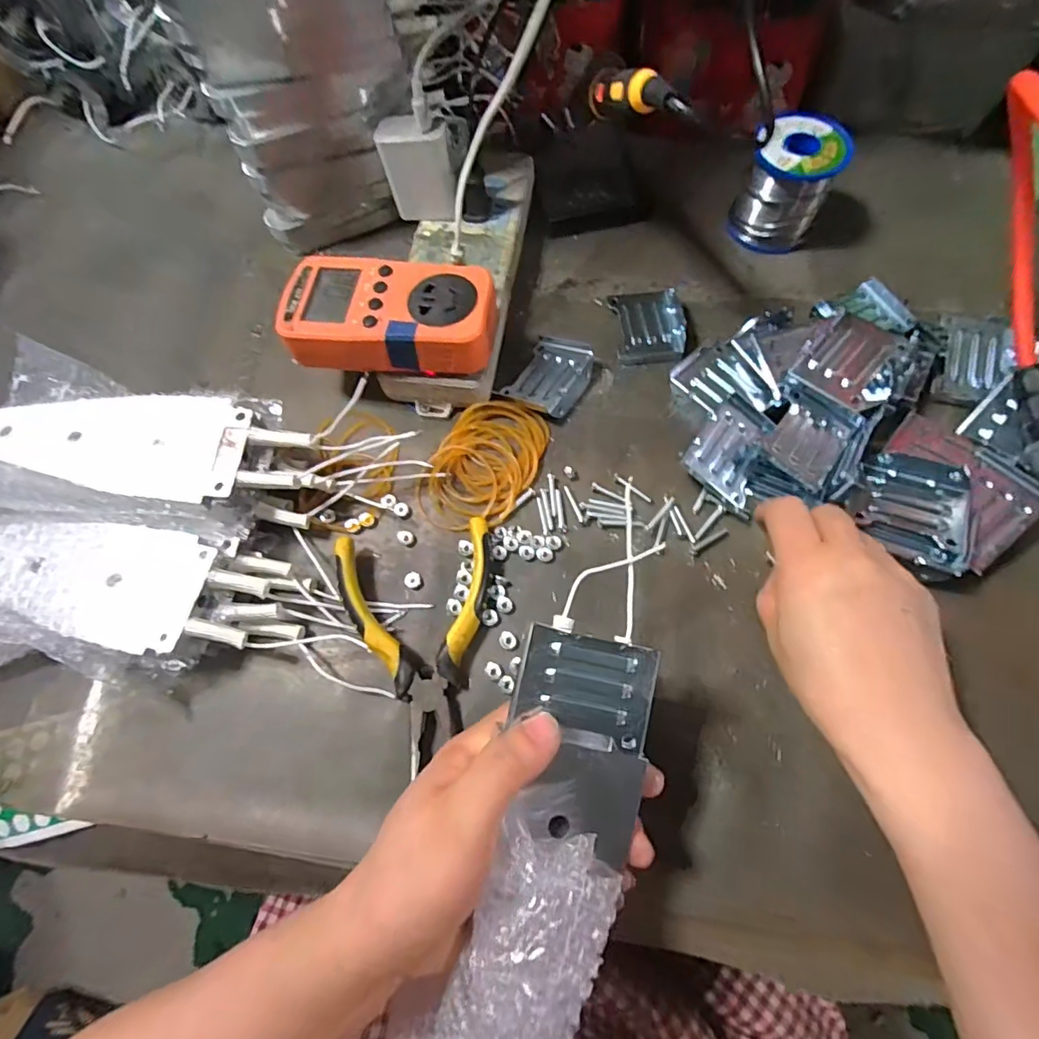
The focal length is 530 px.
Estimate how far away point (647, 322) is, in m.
0.378
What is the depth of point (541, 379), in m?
0.358
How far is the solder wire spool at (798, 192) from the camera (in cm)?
39.9
